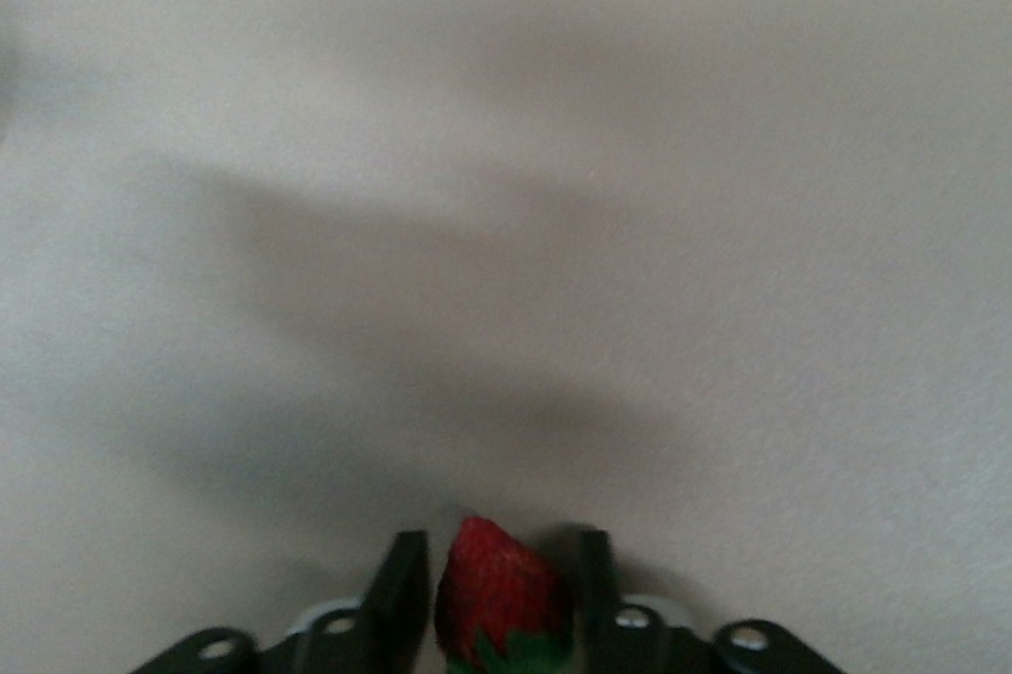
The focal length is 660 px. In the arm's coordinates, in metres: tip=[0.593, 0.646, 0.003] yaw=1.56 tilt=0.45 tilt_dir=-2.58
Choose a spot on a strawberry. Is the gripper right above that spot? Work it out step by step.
Strawberry: pixel (503, 612)
Where the gripper would land: (504, 564)
Gap right in the image ≈ 0.010 m
Gap up in the image ≈ -0.006 m
Image right, in the arm's axes = (cos(yaw), sin(yaw)) = (cos(1.56), sin(1.56)) = (0.011, 1.000)
Image up, in the arm's axes = (-sin(yaw), cos(yaw)) = (-1.000, 0.011)
Move = gap right * image right + gap up * image up = 0.010 * (0.011, 1.000) + (-0.006) * (-1.000, 0.011) = (0.006, 0.010) m
Target = tip + move = (0.593, 0.646) + (0.006, 0.010) = (0.599, 0.656) m
Distance to move = sqrt(0.006^2 + 0.010^2) = 0.012 m
Lined up (within 0.02 m)? 0.012 < 0.02, so yes
